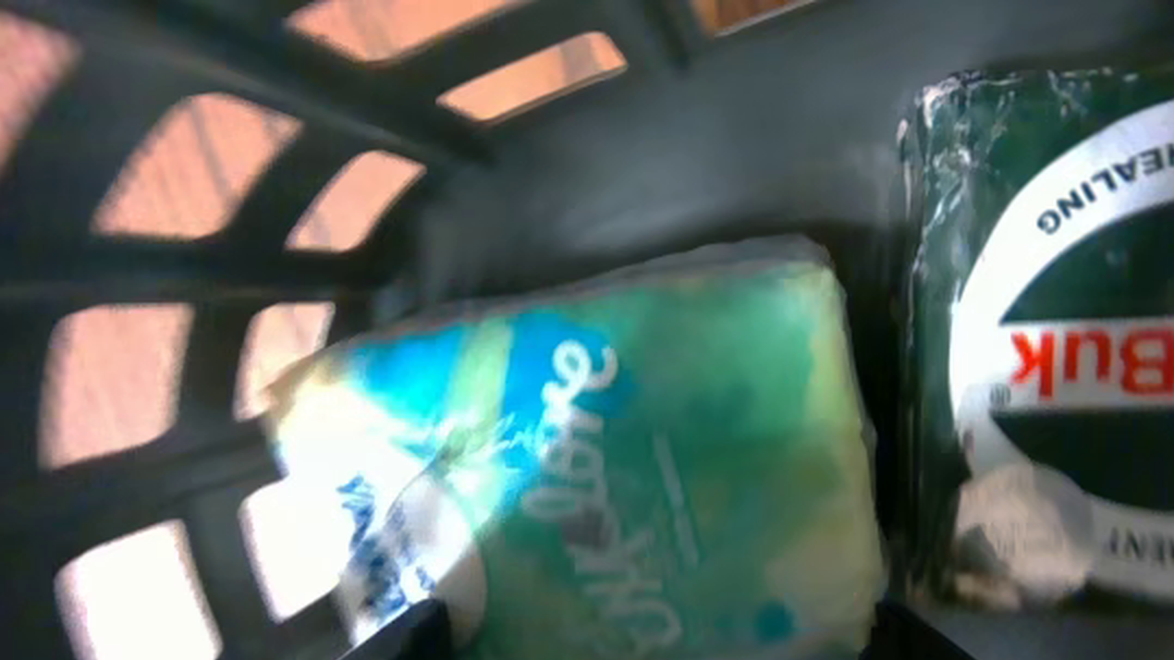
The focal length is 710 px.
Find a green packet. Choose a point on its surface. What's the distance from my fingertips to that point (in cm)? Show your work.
Where the fingertips would meet: at (642, 643), depth: about 9.5 cm
Green packet: at (584, 449), depth: about 8.8 cm
Forward = object depth - fingertip depth = 8.8 - 9.5 = -0.7 cm
Right of the fingertips: about -0.7 cm
Down from the fingertips: about -2.7 cm
Distance = sqrt(forward^2 + right^2 + down^2) = sqrt((-0.7)^2 + (-0.7)^2 + (-2.7)^2) = 2.9 cm
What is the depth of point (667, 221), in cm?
10.7
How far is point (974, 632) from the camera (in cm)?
11.1
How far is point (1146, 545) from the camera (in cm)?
8.2
